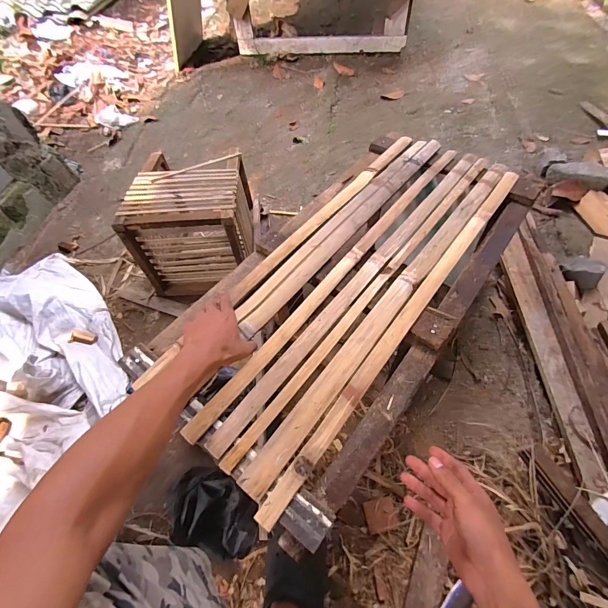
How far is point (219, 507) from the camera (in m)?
0.69
